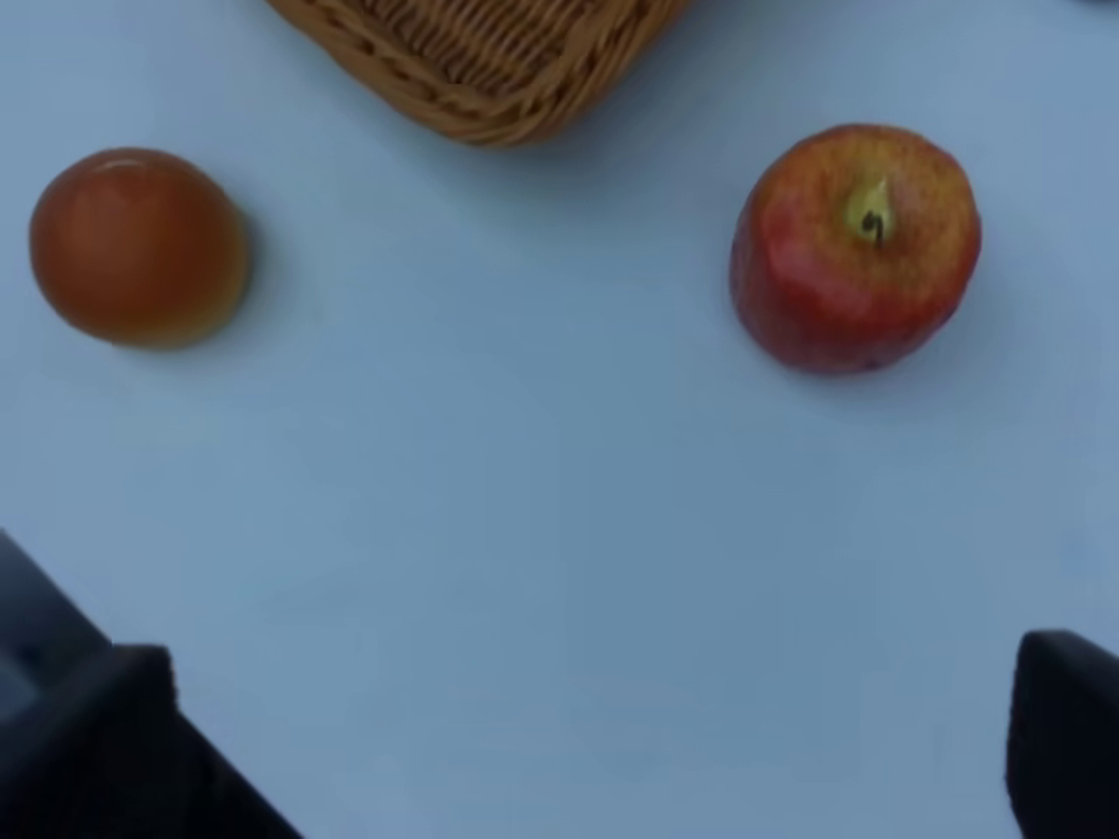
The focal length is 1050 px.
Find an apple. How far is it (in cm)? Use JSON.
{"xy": [857, 245], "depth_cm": 31.0}
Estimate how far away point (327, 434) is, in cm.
36.7
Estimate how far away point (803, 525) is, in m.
0.362
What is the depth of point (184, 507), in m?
0.361
